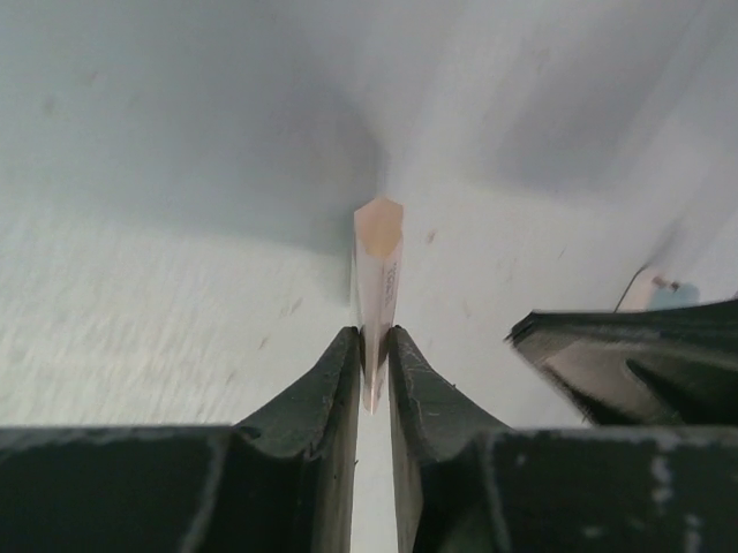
[request] The thin pale box at (379, 248) is how far from the camera, in m? A rough figure will do. Format: JSON
[reply] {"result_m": 0.13}
[request] Need the closer of the point at (13, 166) and the point at (260, 272) to the camera. Format: JSON
[reply] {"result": "point at (13, 166)"}
[request] Please report the distance between the lens and the point at (55, 464). Use m. A rough figure will do. Format: JSON
[reply] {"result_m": 0.03}
[request] Find the distance between the point at (295, 260) and the camera. Use m. A rough figure will do. Format: JSON
[reply] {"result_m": 0.15}
[request] Identify whichever of the point at (164, 423) and the point at (526, 402) lies farther from the camera. Format: JSON
[reply] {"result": "point at (526, 402)"}
[request] Could you estimate how far the point at (710, 311) is from the camera, in m? A rough figure will do. Format: JSON
[reply] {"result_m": 0.16}
[request] If you stretched a string from the thin pale box at (379, 248) straight to the point at (55, 464), how long would it be, in m? A rough figure will do. Format: JSON
[reply] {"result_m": 0.10}
[request] What's the straight distance from the point at (710, 311) over to the point at (13, 166), in m? A rough figure will do. Format: JSON
[reply] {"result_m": 0.20}
